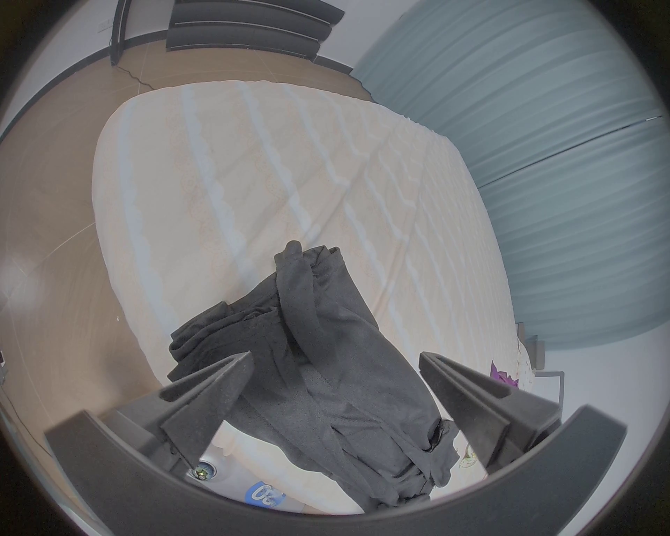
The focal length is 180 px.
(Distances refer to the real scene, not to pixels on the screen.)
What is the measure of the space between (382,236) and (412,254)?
0.235 ft

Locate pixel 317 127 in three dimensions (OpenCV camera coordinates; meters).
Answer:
(-0.024, -0.207, 0.225)

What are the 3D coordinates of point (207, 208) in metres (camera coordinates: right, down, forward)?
(-0.110, -0.052, 0.134)

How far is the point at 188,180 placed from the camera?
0.414ft

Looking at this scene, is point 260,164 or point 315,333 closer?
point 315,333

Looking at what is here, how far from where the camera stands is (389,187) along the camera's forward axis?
28.7 centimetres

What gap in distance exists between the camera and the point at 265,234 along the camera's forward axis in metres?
0.16

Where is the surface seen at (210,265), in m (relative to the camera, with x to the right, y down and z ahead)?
(-0.099, -0.002, 0.129)

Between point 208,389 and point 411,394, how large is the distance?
239 millimetres

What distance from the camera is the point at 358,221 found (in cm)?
23.0

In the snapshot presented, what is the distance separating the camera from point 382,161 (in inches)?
11.58

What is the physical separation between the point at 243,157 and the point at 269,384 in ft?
0.70

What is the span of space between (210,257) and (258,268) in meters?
0.04

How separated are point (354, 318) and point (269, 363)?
8.3cm

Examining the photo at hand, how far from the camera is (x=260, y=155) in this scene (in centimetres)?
17.1

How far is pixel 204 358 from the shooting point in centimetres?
10.2

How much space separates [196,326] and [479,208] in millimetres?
1136

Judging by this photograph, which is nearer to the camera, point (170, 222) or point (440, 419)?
point (170, 222)

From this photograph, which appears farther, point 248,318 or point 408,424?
point 408,424

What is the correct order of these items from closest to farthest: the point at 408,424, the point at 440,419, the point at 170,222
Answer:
the point at 170,222
the point at 408,424
the point at 440,419

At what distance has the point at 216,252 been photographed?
5.25 inches

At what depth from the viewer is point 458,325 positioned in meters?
0.34

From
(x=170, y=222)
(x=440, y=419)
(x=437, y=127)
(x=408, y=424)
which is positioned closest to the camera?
(x=170, y=222)
